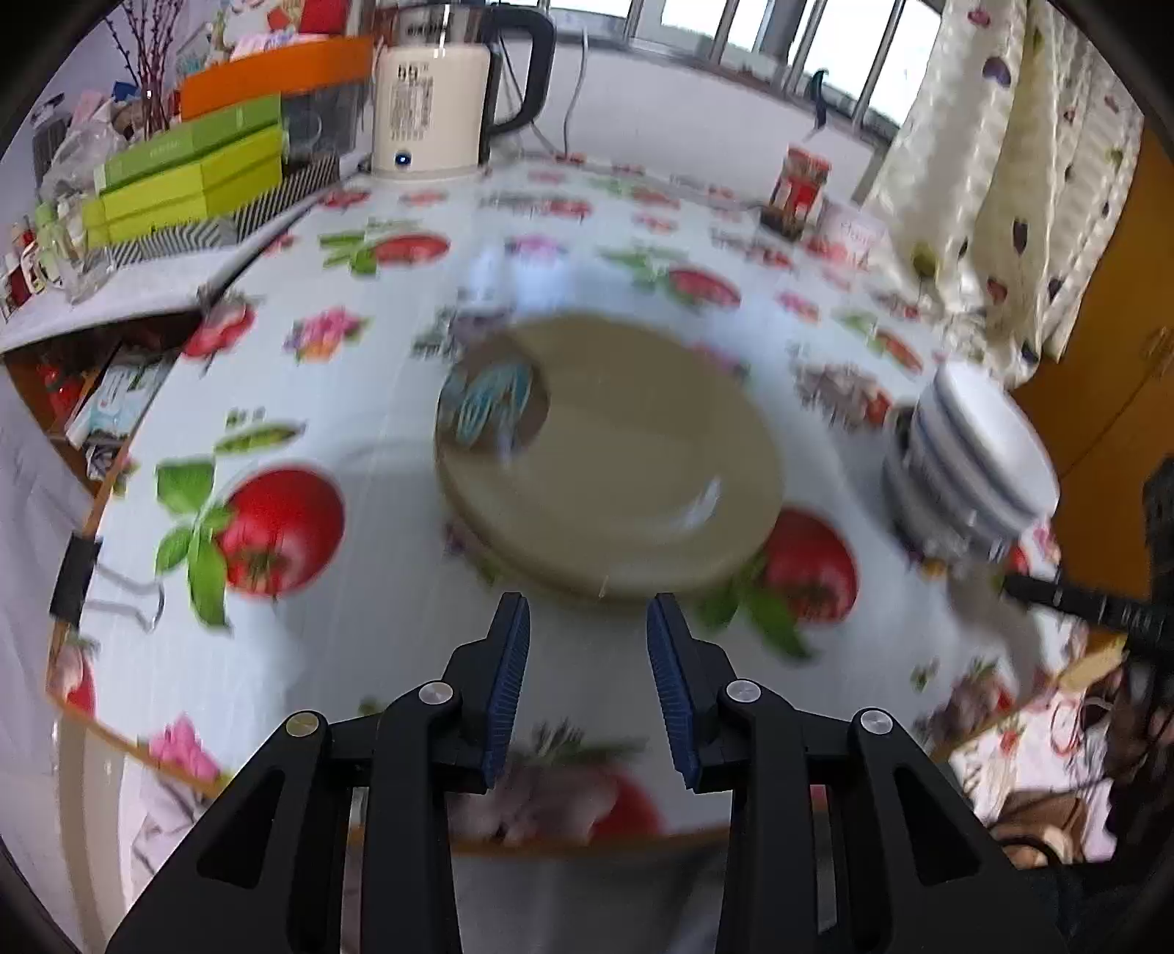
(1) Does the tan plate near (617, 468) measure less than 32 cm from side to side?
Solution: yes
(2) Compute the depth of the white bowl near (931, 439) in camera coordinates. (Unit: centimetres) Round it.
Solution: 18 cm
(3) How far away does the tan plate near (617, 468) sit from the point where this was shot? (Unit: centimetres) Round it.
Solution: 18 cm
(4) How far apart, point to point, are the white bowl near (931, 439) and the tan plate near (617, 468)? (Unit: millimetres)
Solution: 169 mm
